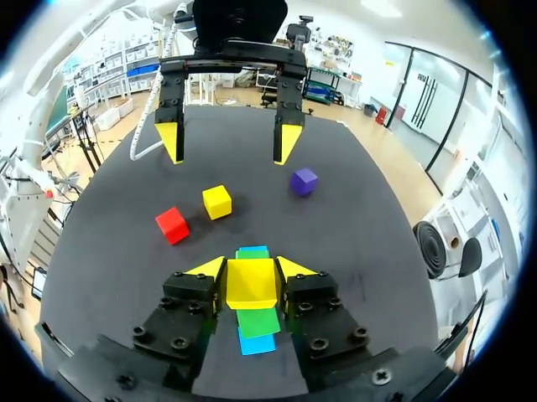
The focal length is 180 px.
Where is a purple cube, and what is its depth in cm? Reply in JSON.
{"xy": [304, 179], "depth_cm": 27.0}
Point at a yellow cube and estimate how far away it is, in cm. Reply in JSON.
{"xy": [250, 284], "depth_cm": 9.8}
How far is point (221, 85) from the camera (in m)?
3.328
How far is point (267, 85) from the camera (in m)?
3.073
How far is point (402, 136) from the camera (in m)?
2.784
